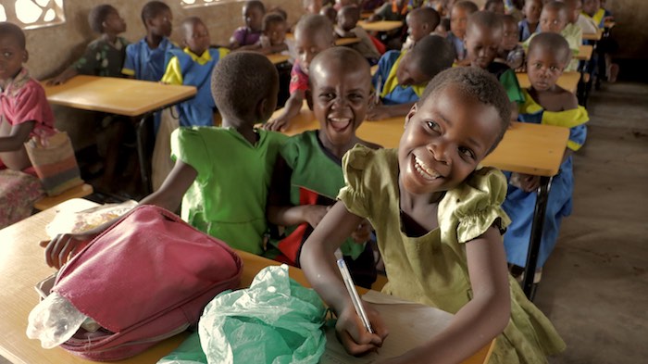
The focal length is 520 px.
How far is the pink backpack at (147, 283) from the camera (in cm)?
86.7
